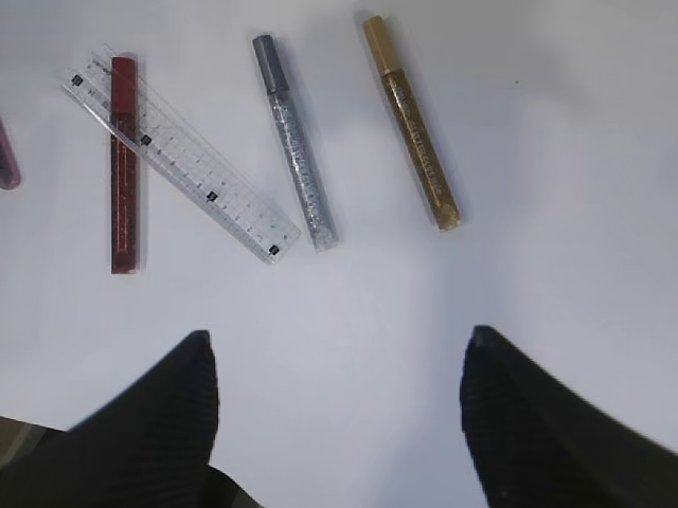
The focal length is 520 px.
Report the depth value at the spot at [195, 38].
12.3 in

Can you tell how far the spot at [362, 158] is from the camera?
12.5 in

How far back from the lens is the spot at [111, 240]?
12.6 in

